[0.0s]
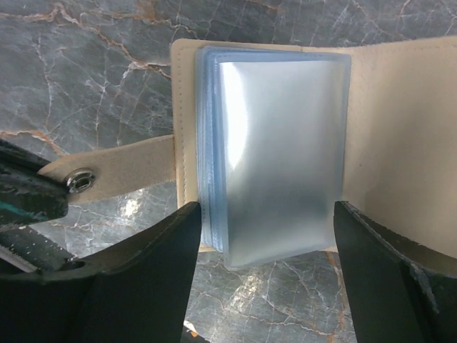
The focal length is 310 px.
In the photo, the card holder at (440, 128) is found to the right of the gripper.
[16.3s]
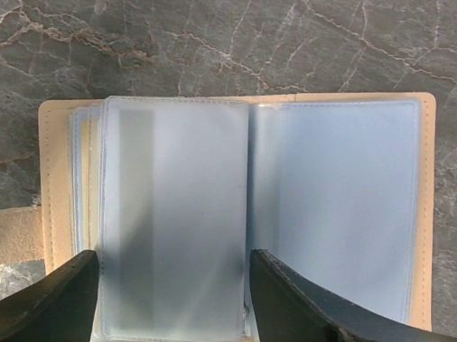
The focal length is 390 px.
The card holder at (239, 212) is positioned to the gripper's right.
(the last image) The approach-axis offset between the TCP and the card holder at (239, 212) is 0.012 meters.
